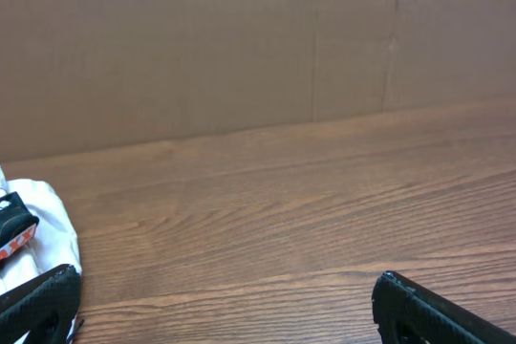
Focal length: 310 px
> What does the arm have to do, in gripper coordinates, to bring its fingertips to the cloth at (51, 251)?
left: 19.2 centimeters, down: 15.1 centimeters, forward: 19.1 centimeters
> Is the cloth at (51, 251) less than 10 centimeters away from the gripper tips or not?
no
